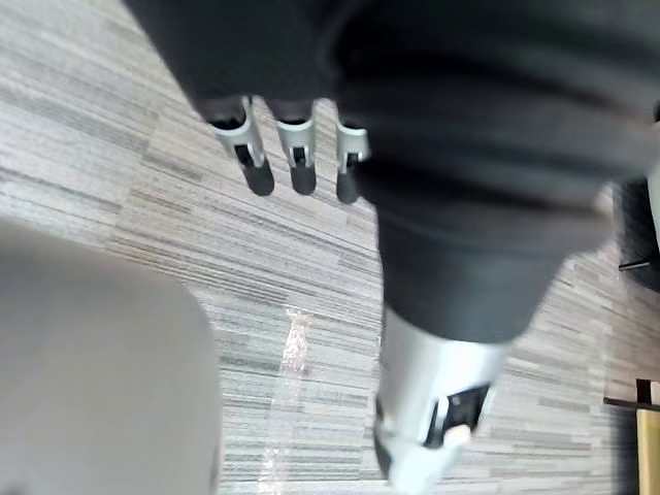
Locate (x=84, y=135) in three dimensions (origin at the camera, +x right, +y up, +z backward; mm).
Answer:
(-375, 180, -458)

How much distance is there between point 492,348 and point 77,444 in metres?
0.13

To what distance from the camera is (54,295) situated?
117 millimetres

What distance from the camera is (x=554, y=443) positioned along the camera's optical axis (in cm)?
82.4

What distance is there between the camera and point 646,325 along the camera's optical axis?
3.825ft

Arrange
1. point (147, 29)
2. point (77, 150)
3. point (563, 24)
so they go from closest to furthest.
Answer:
1. point (563, 24)
2. point (147, 29)
3. point (77, 150)

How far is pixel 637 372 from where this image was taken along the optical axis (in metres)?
1.08

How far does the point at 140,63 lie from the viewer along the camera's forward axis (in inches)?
20.19

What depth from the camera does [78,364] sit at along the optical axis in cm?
11.0

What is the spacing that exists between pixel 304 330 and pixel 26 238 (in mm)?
463

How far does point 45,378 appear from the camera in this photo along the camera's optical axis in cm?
10.4

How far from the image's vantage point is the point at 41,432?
0.329 feet

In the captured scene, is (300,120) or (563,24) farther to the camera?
(300,120)

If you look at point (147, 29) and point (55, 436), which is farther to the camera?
point (55, 436)

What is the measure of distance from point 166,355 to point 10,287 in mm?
58

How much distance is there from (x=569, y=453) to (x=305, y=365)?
826mm

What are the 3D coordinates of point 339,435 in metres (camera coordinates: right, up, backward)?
(0.003, -0.321, -0.561)

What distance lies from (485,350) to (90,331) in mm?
134

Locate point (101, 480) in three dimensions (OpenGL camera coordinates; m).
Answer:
(-0.083, -0.078, -0.108)

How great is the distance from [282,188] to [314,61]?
552 mm

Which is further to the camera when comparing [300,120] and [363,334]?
[363,334]

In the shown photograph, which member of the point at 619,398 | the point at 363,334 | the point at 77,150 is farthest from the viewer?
the point at 619,398

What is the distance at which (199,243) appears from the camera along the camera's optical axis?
0.51 meters
